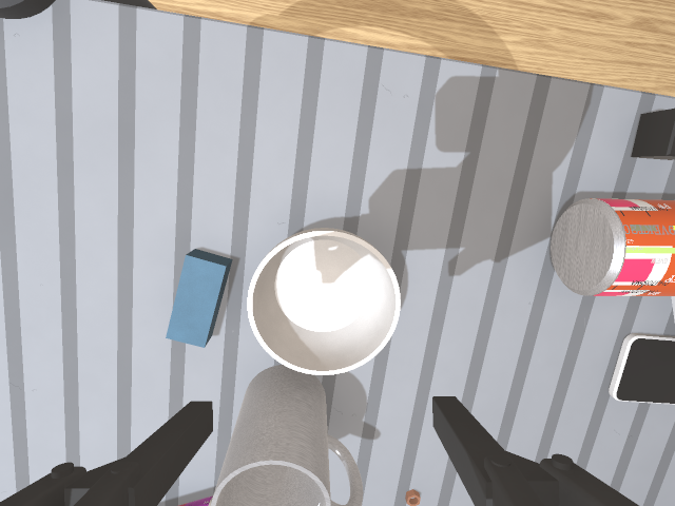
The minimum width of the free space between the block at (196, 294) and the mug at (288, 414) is 0.053 meters.
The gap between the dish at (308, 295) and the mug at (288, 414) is 0.023 meters.
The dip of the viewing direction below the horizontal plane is 77 degrees.
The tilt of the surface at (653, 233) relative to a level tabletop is 27 degrees.
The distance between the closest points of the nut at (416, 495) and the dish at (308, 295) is 0.179 meters.
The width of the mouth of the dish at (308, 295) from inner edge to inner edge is 0.104 meters.
